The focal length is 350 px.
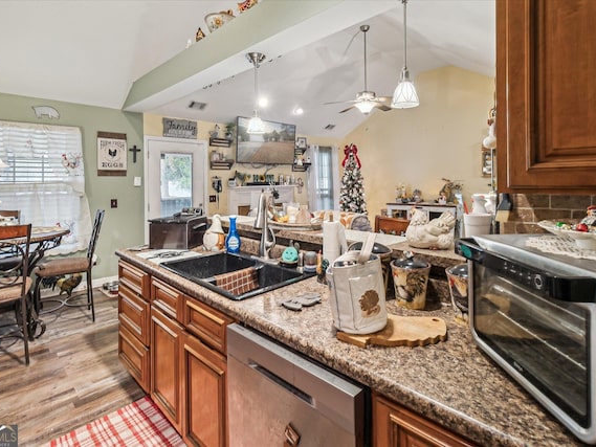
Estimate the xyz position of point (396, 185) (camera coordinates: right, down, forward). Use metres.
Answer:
(1.96, -0.76, 7.08)

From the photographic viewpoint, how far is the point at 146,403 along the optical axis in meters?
2.15

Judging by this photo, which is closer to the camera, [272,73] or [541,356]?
[541,356]

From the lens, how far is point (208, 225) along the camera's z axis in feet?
9.21

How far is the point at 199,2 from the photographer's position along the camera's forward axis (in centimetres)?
351

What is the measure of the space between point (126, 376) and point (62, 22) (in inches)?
128

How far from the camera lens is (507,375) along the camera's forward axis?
0.83m

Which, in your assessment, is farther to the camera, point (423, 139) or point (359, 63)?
point (423, 139)

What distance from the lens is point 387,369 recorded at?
0.86 m

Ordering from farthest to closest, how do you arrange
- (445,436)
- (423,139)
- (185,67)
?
(423,139) > (185,67) > (445,436)

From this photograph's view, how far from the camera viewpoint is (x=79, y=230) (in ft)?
14.2

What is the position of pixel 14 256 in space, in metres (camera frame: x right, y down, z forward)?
(-2.77, 0.33, 3.31)

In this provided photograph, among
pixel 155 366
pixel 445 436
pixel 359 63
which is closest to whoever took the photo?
pixel 445 436

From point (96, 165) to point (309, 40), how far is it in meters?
3.28

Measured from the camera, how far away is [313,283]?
1.58 meters

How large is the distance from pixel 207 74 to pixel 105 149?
2.08 m

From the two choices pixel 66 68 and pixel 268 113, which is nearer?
pixel 66 68

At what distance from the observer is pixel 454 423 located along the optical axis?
2.29 feet

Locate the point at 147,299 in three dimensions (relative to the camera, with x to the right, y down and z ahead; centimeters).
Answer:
(-84, 42, 191)

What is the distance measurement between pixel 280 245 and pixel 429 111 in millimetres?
5481

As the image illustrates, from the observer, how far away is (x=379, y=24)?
4.69 metres

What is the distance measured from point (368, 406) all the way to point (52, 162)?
4579 mm

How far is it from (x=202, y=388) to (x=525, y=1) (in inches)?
66.2
